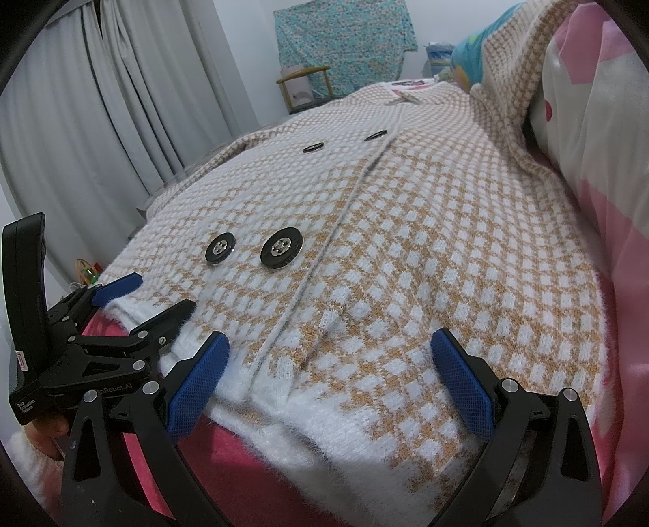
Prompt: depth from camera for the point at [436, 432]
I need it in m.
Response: 0.082

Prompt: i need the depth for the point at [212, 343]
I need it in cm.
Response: 9.7

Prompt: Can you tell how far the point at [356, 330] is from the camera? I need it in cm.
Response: 11.3

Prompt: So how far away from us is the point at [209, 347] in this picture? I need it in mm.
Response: 93

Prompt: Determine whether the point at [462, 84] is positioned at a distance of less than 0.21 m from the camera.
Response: no

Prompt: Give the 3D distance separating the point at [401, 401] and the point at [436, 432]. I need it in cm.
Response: 2.2

